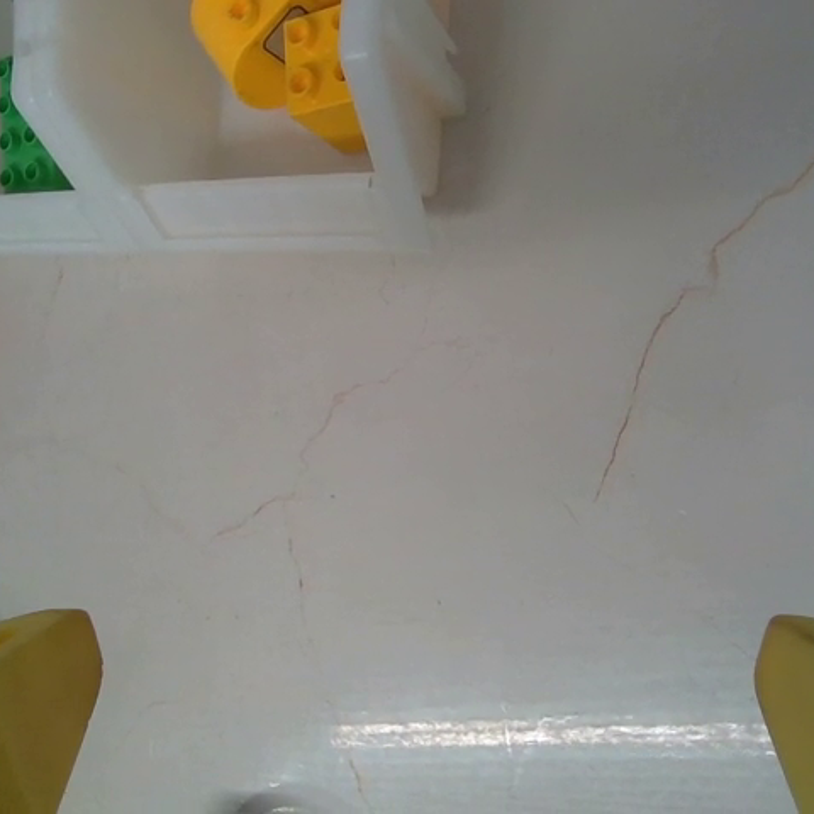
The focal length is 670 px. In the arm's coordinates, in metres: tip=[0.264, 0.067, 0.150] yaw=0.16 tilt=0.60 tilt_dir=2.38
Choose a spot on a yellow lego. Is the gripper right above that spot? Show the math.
Yellow lego: pixel (317, 94)
Spot straight below the gripper: (586, 508)
Gap right in the image ≈ -0.077 m
Gap up in the image ≈ 0.133 m
Image right, in the arm's axes = (cos(yaw), sin(yaw)) = (cos(0.16), sin(0.16)) = (0.987, 0.159)
Image up, in the arm's axes = (-sin(yaw), cos(yaw)) = (-0.159, 0.987)
Move = gap right · image right + gap up · image up = -0.077 · (0.987, 0.159) + 0.133 · (-0.159, 0.987) = (-0.097, 0.119) m
New position = tip + move = (0.264, 0.067) + (-0.097, 0.119) = (0.167, 0.186) m
Distance to move = √((-0.097)² + 0.119²) = 0.154 m
Lined up (within 0.02 m)? 0.154 ≥ 0.02, so no
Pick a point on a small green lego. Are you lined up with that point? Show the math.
Small green lego: pixel (33, 170)
Spot straight below the gripper: (586, 508)
Gap right in the image ≈ -0.233 m
Gap up in the image ≈ 0.137 m
Image right, in the arm's axes = (cos(yaw), sin(yaw)) = (cos(0.16), sin(0.16)) = (0.987, 0.159)
Image up, in the arm's axes = (-sin(yaw), cos(yaw)) = (-0.159, 0.987)
Move = gap right · image right + gap up · image up = -0.233 · (0.987, 0.159) + 0.137 · (-0.159, 0.987) = (-0.252, 0.098) m
New position = tip + move = (0.264, 0.067) + (-0.252, 0.098) = (0.012, 0.165) m
Distance to move = √((-0.252)² + 0.098²) = 0.270 m
Lined up (within 0.02 m)? 0.270 ≥ 0.02, so no
